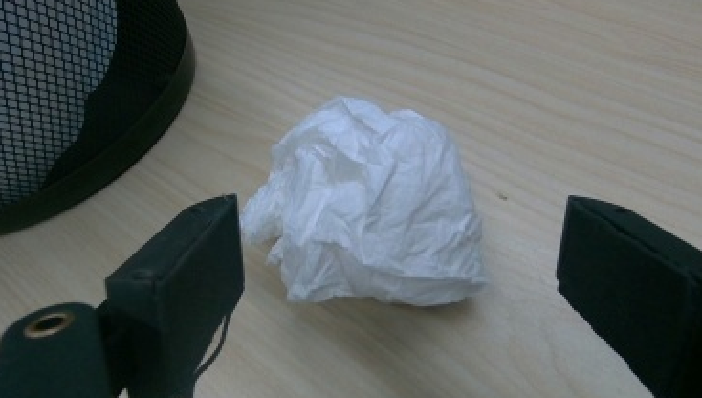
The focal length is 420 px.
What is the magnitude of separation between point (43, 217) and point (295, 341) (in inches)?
5.28

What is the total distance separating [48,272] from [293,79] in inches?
5.70

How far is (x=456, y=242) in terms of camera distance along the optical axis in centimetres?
13.2

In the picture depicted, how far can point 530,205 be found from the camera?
0.560 ft

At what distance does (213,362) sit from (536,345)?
0.375ft

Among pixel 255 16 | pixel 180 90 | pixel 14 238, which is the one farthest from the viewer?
pixel 255 16

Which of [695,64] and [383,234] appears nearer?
[383,234]

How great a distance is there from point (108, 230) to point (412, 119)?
14.3 cm

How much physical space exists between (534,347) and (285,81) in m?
0.174

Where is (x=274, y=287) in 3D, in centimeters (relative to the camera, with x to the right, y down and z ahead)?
(-3.0, 3.5, 16.5)

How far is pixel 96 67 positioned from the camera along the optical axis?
0.595 feet

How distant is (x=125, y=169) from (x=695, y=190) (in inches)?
10.02

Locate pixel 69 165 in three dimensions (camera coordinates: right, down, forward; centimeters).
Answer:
(-12.6, -1.5, 18.8)

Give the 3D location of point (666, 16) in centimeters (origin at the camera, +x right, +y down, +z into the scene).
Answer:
(17.5, -10.1, 22.1)

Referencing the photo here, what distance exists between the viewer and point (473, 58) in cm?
22.0

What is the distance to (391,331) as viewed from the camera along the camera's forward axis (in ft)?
0.494

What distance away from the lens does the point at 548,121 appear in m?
0.192

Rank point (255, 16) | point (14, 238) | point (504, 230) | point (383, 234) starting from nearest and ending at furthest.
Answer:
point (383, 234)
point (504, 230)
point (14, 238)
point (255, 16)

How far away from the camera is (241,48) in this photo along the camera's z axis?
0.806 ft

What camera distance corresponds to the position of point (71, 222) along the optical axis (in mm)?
192

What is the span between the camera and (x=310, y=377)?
0.478 ft

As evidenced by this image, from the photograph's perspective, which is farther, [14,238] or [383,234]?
[14,238]

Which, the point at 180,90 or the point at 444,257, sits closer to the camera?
the point at 444,257
